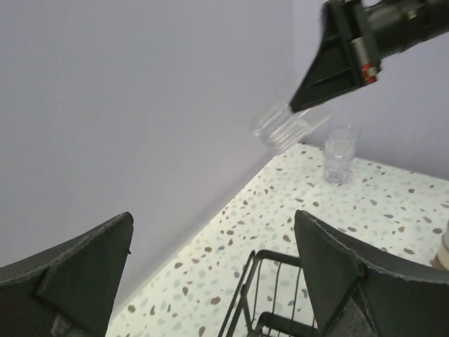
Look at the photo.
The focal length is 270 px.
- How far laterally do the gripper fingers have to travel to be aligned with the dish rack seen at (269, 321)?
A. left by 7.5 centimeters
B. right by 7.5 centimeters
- B.
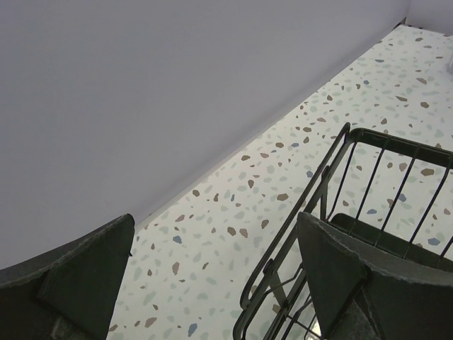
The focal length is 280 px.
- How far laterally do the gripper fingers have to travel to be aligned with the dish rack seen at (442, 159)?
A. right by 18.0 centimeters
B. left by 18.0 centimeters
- A.
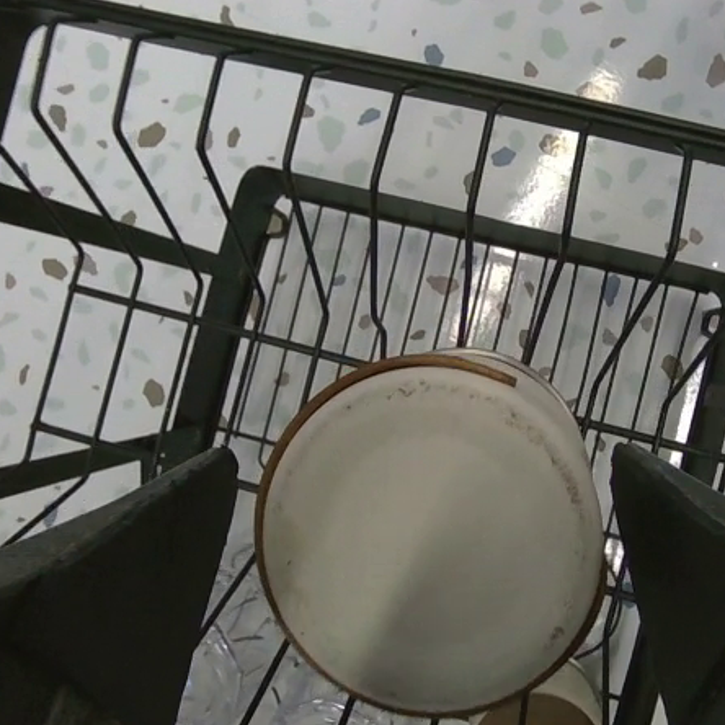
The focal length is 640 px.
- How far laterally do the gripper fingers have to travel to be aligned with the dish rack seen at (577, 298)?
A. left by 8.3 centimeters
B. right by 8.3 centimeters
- B.
